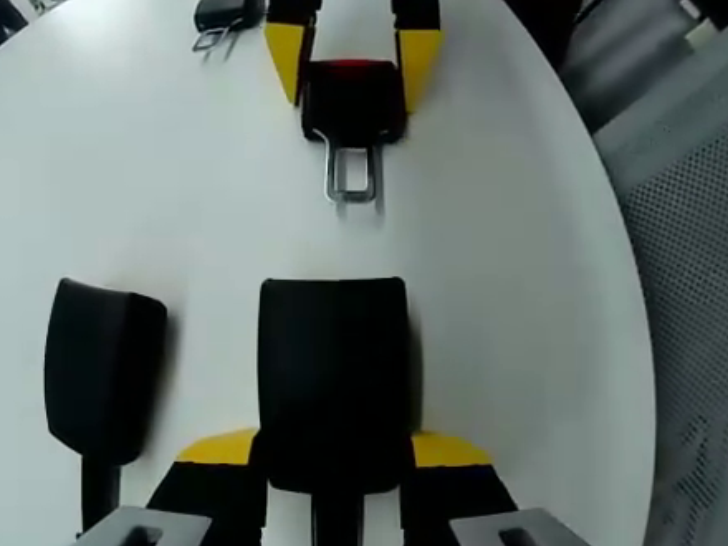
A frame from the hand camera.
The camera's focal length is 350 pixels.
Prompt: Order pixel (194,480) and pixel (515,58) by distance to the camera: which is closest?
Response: Looks like pixel (194,480).

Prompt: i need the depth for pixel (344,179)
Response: 0.160 m from the camera.

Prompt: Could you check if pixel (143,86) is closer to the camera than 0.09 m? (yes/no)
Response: no

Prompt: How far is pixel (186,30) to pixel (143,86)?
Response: Roughly 0.074 m in a straight line.

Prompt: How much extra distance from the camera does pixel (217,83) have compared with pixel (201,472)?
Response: 0.117 m farther.

